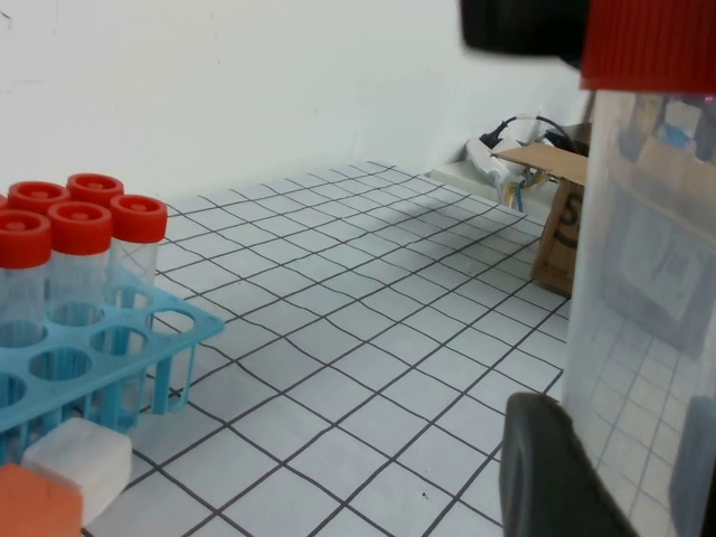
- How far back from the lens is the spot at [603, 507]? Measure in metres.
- 0.078 m
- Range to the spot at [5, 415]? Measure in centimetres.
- 27.4 cm
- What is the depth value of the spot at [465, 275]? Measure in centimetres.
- 66.2 cm
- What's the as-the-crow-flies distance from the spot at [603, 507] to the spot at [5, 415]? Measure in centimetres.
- 26.1 cm
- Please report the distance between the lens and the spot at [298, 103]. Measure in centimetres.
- 80.8 cm
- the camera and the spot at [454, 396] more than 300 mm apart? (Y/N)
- Y
